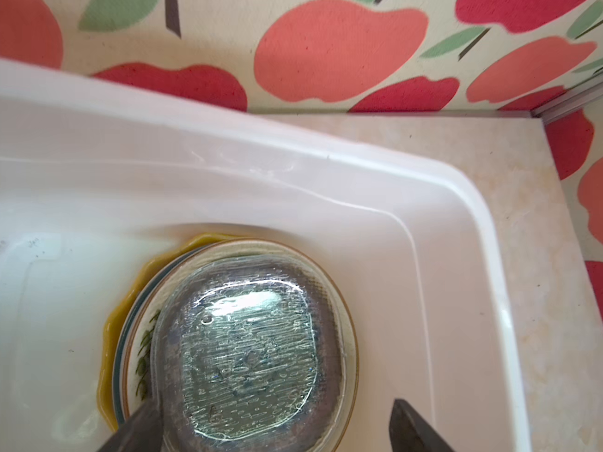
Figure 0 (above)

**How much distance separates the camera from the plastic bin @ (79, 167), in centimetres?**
14 centimetres

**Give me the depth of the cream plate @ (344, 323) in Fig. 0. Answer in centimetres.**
26 centimetres

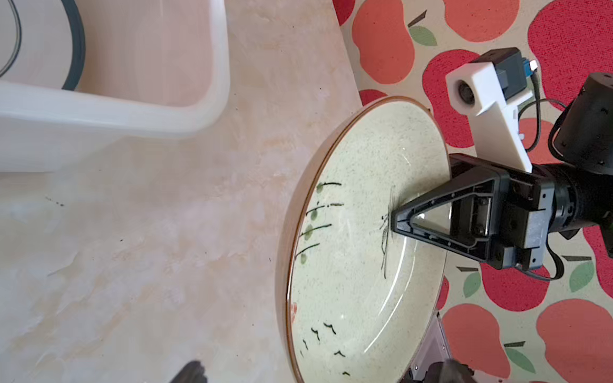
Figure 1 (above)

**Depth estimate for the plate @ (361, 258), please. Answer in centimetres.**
23 centimetres

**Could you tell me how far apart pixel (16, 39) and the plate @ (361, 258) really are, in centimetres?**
28 centimetres

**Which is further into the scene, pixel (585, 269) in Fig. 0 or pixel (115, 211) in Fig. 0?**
Pixel (585, 269) in Fig. 0

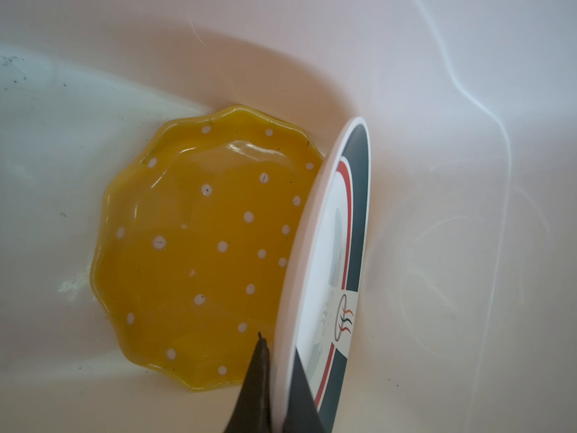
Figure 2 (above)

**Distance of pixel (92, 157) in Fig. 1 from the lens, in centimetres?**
33 centimetres

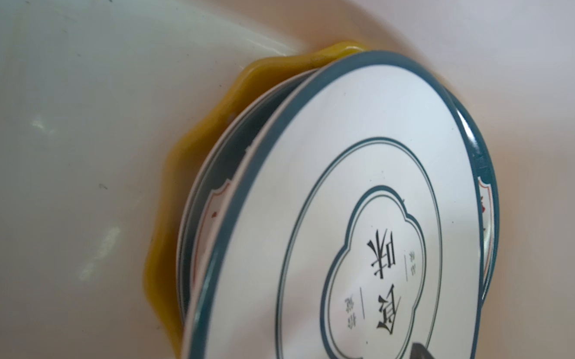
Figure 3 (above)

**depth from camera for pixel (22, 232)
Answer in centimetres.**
14 centimetres

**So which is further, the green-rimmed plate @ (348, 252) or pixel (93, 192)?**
Pixel (93, 192)

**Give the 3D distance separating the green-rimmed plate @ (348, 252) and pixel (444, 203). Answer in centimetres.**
7 centimetres

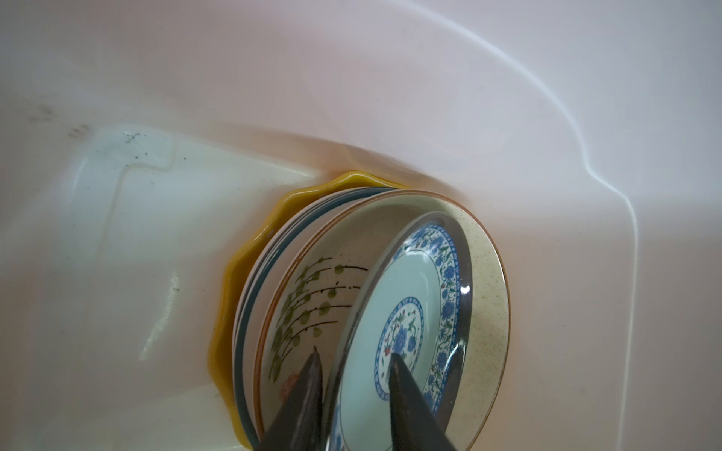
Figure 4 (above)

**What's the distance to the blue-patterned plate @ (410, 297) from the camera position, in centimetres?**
15 centimetres

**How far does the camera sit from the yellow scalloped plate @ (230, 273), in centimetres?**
15 centimetres

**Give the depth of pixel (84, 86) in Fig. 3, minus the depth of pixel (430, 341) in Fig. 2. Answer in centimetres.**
-4 centimetres

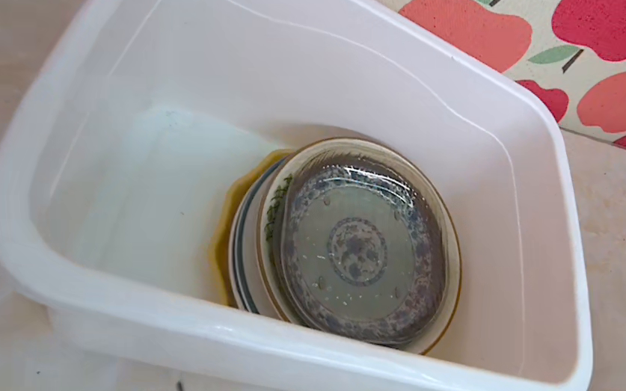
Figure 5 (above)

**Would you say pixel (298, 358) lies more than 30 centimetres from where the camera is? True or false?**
False

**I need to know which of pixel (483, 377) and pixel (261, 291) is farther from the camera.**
Pixel (261, 291)

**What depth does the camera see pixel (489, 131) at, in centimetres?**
42 centimetres

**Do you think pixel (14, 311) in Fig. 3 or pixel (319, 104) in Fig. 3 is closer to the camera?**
Pixel (319, 104) in Fig. 3

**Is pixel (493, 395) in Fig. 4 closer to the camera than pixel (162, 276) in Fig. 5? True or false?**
True

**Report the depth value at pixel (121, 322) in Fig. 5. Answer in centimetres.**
22 centimetres

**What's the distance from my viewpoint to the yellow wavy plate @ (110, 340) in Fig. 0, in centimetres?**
22 centimetres

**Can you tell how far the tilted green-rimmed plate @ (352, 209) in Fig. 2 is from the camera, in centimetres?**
16 centimetres

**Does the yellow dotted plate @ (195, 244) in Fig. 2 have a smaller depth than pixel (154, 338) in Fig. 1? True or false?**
True

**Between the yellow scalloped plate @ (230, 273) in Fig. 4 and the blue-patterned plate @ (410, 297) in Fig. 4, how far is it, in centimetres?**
11 centimetres

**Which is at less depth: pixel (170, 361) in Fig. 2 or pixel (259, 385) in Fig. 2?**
Pixel (259, 385) in Fig. 2

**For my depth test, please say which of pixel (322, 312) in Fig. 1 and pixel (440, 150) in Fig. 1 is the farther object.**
Pixel (440, 150) in Fig. 1

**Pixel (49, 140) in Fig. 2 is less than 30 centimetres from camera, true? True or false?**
True

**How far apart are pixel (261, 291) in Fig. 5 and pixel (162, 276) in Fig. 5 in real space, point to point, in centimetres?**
8 centimetres

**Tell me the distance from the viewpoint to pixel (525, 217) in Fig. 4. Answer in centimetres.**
18 centimetres

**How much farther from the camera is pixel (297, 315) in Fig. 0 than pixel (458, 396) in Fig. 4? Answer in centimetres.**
8 centimetres

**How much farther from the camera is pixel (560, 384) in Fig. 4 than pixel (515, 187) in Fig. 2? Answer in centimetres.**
2 centimetres

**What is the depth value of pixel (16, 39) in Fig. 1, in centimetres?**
26 centimetres

